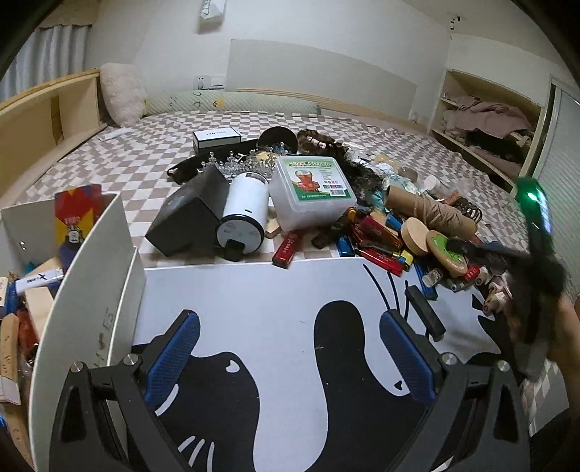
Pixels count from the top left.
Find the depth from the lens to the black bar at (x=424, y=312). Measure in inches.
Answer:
9.2 in
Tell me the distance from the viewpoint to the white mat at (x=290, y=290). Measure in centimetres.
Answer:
25.2 cm
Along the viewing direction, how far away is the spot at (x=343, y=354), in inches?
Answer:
7.8 in
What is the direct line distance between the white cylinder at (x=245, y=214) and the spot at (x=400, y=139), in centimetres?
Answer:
107.7 cm
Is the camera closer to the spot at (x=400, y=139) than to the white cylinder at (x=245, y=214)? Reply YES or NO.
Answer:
NO
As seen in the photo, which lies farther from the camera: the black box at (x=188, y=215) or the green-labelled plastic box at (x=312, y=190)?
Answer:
The green-labelled plastic box
